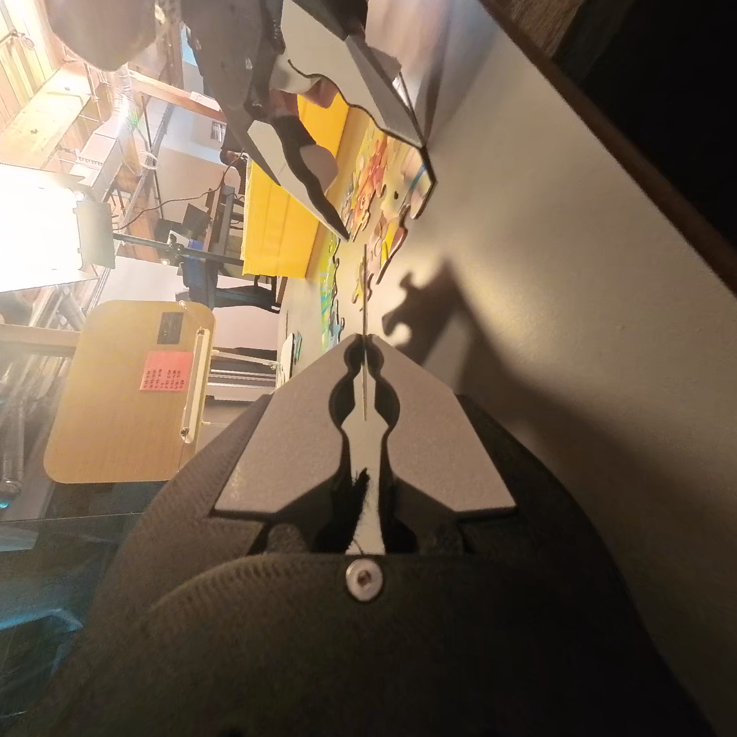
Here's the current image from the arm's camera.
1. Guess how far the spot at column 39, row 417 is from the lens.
325.6 centimetres
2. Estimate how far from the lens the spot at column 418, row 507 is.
6.9 centimetres
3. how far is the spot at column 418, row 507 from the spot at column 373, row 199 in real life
26.6 centimetres
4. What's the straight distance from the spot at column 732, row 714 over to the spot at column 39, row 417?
478.7 centimetres
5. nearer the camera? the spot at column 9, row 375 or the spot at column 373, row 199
The spot at column 373, row 199
